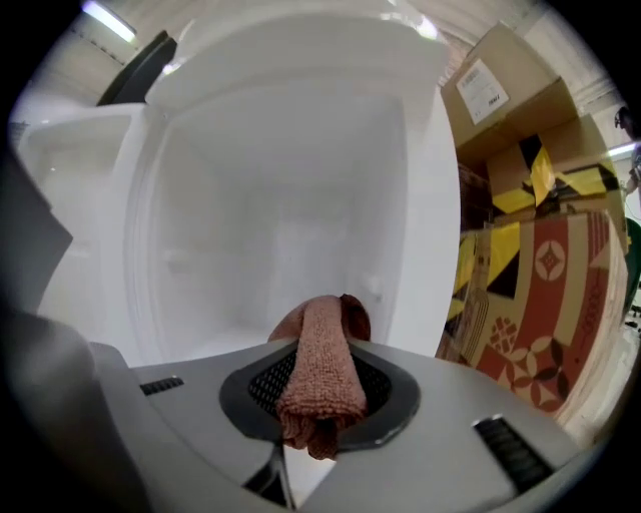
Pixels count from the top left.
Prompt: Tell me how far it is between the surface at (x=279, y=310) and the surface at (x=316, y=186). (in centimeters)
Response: 22.0

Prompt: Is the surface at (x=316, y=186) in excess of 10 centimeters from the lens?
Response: yep

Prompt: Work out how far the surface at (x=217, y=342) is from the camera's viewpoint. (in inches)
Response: 7.6

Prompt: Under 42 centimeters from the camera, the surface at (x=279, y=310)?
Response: yep

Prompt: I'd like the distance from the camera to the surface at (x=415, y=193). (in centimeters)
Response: 7.1

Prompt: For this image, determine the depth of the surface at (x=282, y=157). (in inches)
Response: 7.3

